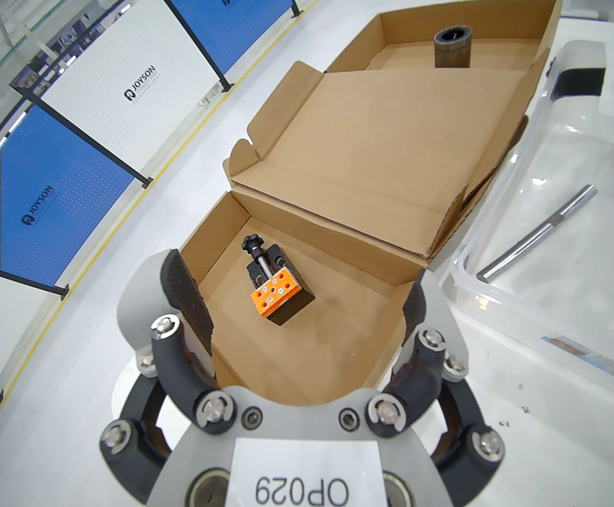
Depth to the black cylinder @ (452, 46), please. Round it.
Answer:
0.3 m
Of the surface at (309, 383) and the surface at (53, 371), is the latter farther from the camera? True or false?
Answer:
True
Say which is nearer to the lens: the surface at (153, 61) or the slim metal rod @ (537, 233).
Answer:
The slim metal rod @ (537, 233)
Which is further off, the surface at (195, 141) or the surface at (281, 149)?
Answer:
The surface at (195, 141)
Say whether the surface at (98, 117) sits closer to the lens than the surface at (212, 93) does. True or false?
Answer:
True
